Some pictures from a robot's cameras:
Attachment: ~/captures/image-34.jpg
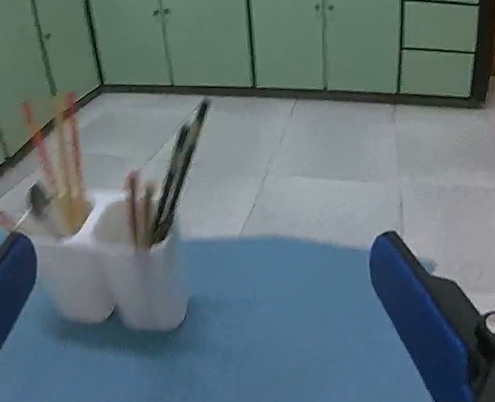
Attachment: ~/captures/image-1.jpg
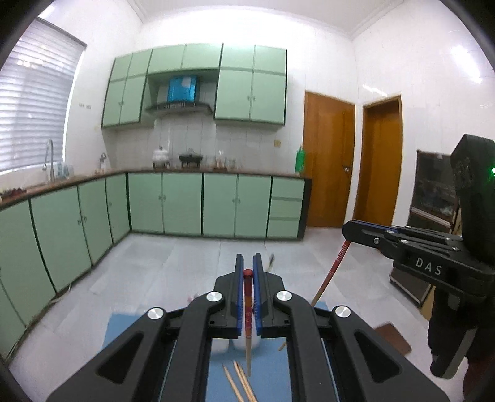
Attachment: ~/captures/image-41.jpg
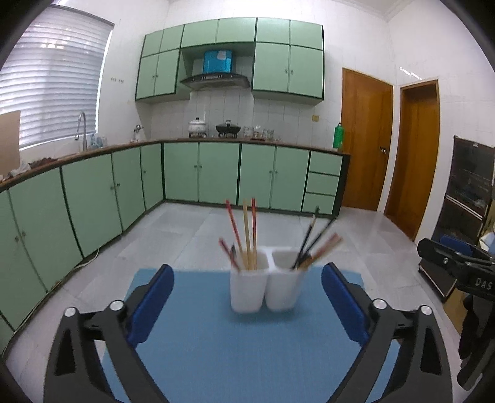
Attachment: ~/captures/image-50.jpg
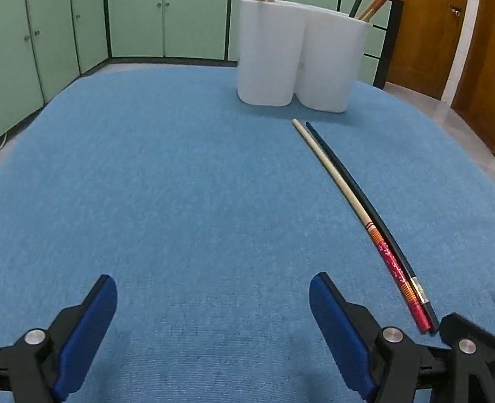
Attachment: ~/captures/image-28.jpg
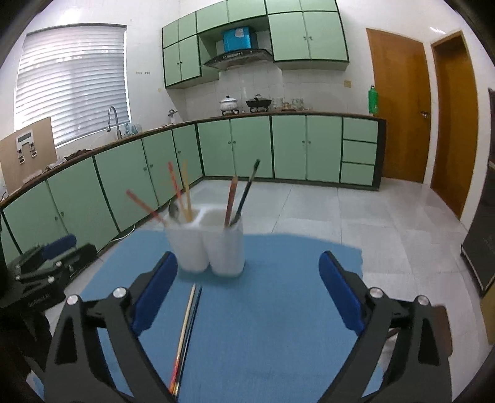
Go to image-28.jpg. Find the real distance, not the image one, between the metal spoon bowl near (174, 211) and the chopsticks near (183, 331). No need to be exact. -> 0.2 m
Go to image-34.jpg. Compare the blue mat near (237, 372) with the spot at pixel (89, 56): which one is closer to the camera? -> the blue mat near (237, 372)
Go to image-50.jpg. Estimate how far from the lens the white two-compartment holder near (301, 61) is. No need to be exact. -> 0.3 m
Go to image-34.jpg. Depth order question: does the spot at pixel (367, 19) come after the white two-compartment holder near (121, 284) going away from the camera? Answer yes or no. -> yes
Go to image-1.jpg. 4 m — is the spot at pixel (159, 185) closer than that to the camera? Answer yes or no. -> yes
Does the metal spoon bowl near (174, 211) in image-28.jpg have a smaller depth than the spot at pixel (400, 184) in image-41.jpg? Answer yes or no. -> yes
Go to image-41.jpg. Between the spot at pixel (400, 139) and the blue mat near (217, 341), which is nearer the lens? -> the blue mat near (217, 341)
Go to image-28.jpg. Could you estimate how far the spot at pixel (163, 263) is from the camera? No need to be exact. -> 0.1 m
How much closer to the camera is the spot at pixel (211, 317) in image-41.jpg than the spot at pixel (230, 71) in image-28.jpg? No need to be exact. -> 1.8 m
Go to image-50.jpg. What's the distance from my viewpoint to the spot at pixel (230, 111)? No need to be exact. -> 0.3 m
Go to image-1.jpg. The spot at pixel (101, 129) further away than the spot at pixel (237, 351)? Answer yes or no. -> yes
